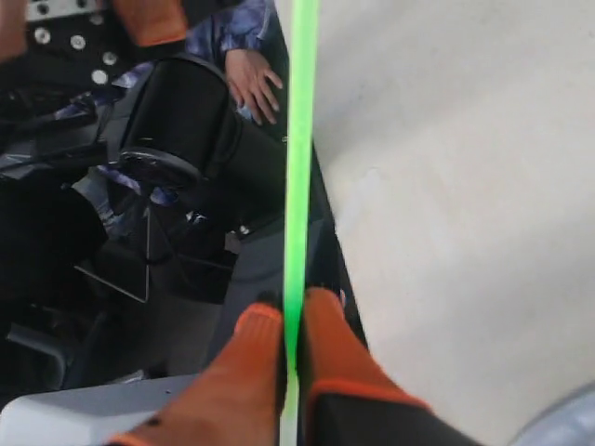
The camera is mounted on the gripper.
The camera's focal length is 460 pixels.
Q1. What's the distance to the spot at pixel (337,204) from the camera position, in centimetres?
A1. 41.8cm.

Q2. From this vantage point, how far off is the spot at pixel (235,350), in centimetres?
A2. 8.5cm.

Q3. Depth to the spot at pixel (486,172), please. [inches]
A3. 13.5in.

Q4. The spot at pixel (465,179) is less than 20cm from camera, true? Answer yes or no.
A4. No.

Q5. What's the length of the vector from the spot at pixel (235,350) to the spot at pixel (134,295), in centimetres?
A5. 231.0cm.

